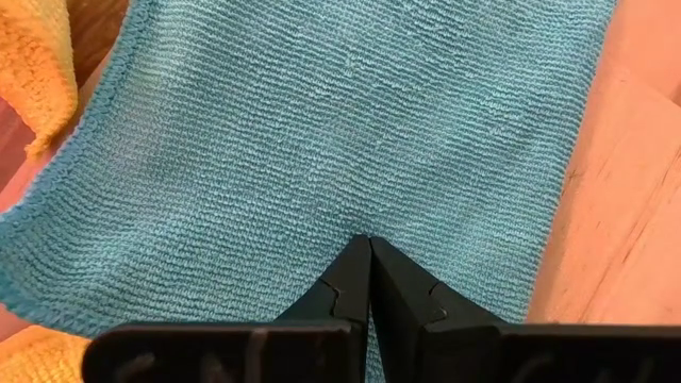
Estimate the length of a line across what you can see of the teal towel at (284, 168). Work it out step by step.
Physical span ≈ 14.8 cm
Edge pixels: (47, 168), (563, 168)
Span in the image = 563 − 47 = 516 px
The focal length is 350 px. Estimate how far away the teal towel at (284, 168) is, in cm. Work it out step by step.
Distance = focal length × physical span ÷ span in the image = 350 × 14.8 ÷ 516 = 10.0 cm
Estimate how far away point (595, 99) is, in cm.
10.8
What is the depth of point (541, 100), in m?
0.11
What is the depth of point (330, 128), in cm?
10.3
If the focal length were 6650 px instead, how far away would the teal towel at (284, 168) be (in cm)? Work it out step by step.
Distance = focal length × physical span ÷ span in the image = 6650 × 14.8 ÷ 516 = 190.7 cm
